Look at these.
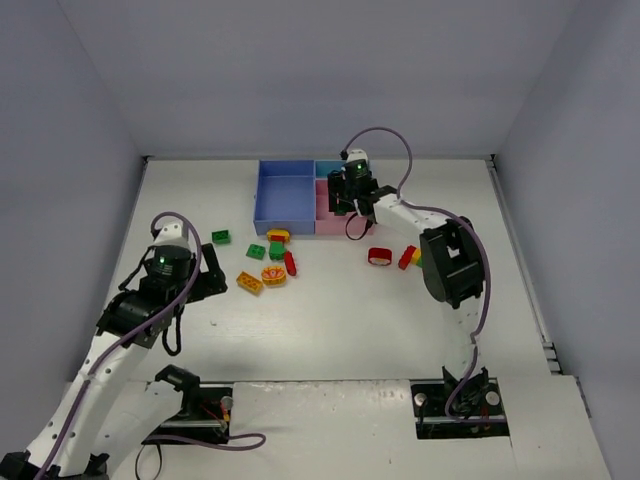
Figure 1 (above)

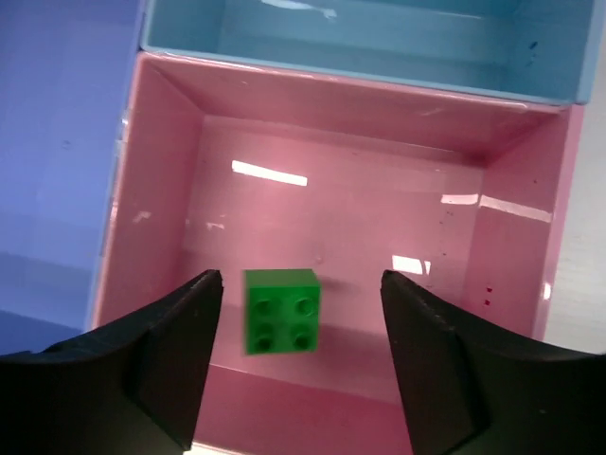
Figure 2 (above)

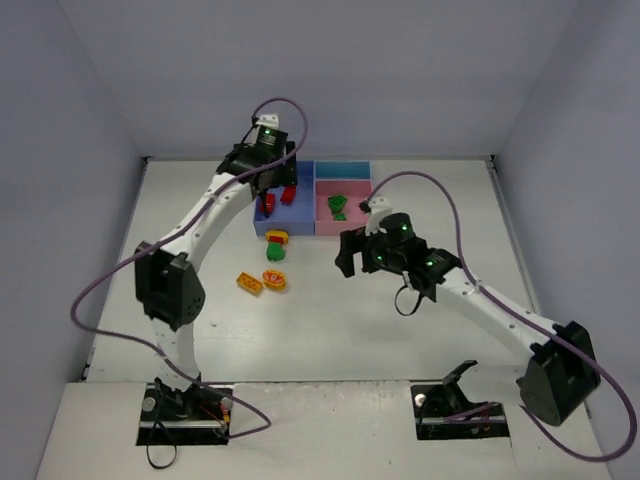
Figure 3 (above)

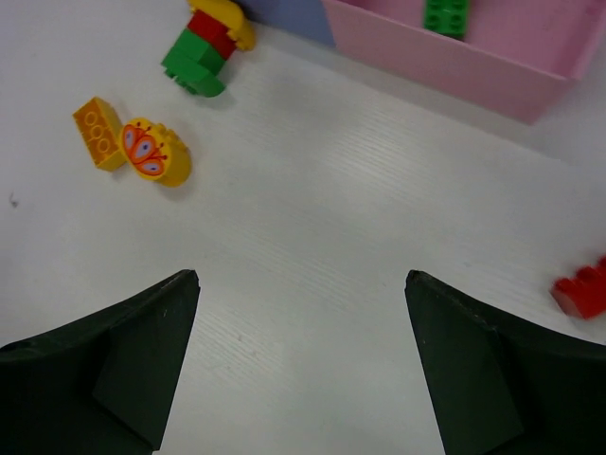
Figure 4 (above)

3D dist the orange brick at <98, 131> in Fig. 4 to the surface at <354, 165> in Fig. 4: 24 cm
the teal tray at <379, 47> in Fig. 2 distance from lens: 20 cm
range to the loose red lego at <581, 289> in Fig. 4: 23 cm
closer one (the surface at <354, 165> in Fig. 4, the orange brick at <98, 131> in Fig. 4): The surface at <354, 165> in Fig. 4
